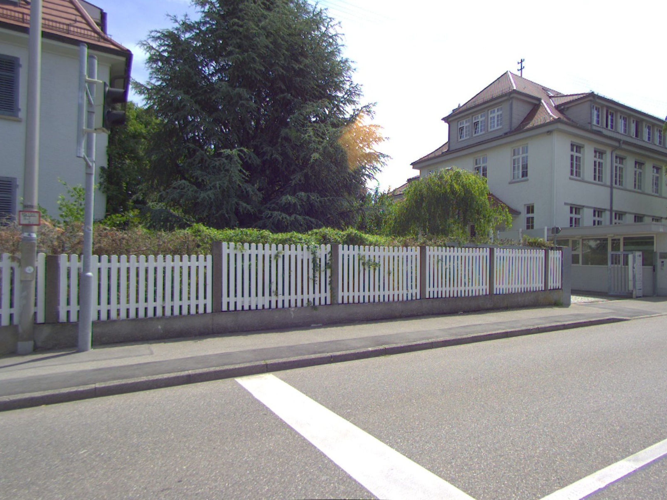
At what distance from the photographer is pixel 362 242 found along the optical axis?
10355mm

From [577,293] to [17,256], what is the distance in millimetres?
16652

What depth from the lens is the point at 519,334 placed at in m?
7.96

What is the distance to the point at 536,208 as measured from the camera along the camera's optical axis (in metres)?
22.7

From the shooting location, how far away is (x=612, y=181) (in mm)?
25379

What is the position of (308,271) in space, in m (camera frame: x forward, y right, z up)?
(8.40, -0.50, -0.42)

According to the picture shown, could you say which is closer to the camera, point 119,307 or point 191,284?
point 119,307

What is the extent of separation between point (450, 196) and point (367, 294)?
516cm

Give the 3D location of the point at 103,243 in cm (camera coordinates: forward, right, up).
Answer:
(714, -395, 11)

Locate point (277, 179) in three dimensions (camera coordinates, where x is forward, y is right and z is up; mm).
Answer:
(16067, -2160, 2643)

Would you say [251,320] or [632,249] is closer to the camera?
[251,320]

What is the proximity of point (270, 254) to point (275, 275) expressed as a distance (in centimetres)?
41

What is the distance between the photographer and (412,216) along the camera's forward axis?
13.3 meters

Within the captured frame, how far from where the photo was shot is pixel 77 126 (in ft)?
17.4

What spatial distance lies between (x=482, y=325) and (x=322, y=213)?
728 centimetres

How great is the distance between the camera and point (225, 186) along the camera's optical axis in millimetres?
12232

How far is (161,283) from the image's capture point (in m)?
7.51

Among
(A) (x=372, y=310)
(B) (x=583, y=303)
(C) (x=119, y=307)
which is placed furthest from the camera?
(B) (x=583, y=303)

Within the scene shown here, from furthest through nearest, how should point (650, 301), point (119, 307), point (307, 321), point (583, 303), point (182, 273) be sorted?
point (650, 301) → point (583, 303) → point (307, 321) → point (182, 273) → point (119, 307)

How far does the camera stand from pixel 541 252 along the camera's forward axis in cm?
1228

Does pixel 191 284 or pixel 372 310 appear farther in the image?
pixel 372 310

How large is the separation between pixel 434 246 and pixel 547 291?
15.3ft

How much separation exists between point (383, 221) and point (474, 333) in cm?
890
